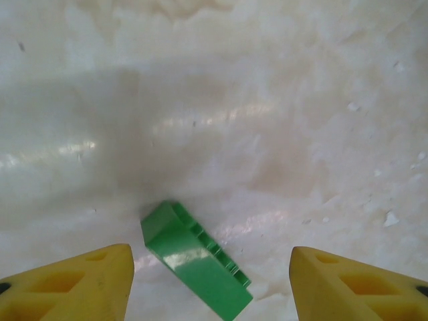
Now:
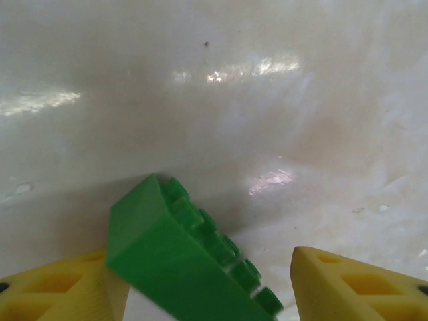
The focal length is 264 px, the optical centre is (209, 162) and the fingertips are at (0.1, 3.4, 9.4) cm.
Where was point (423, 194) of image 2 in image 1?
[354, 209]
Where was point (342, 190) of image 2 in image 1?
[292, 208]
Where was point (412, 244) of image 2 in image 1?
[356, 246]
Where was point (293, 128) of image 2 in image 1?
[252, 168]
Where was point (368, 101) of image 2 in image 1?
[299, 149]
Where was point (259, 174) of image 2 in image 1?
[232, 199]
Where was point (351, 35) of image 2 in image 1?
[281, 110]
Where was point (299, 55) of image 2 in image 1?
[250, 124]
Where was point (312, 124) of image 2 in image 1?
[264, 165]
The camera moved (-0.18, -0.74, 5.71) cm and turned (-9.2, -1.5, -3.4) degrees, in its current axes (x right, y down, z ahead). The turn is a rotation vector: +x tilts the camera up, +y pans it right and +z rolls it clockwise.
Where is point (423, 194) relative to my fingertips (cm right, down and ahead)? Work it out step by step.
In image 1: (354, 209)
Lens distortion: small
Corrected for the turn = (354, 209) rotated by (9.2, 1.5, 3.4) degrees = (359, 175)
Shift in x = 359 - 423 = -64 px
Pixels from centre = 359 - 209 = 150 px
Depth = (focal length · move right - pixels from centre · move ahead) / shift = (264 · (-0.18) - 150 · 5.71) / (-64) = (-47.52 - 856.5) / (-64) = -904.02 / (-64) = 14.1 cm
Right of the camera ≈ 11.6 cm
Down from the camera ≈ 1.7 cm
From the fingertips = (right, down, depth) - fingertips = (11.6, 1.7, 14.1) - (0.1, 3.4, 9.4) = (11.5, -1.7, 4.7) cm
Between the fingers? no
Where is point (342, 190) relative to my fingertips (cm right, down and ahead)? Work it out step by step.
In image 1: (292, 208)
Lens distortion: small
Corrected for the turn = (292, 208) rotated by (9.2, 1.5, 3.4) degrees = (297, 170)
Shift in x = 297 - 342 = -45 px
Pixels from centre = 297 - 209 = 88 px
Depth = (focal length · move right - pixels from centre · move ahead) / shift = (264 · (-0.18) - 88 · 5.71) / (-45) = (-47.52 - 502.48) / (-45) = -550 / (-45) = 12.2 cm
Right of the camera = (x - centre x) · depth / focal length = (342 - 209) · 12.2 / 264 = 6.1 cm
Down from the camera = (y - centre y) · depth / focal length = (190 - 162) · 12.2 / 264 = 1.3 cm
From the fingertips = (right, down, depth) - fingertips = (6.1, 1.3, 12.2) - (0.1, 3.4, 9.4) = (6.0, -2.1, 2.8) cm
Between the fingers? no
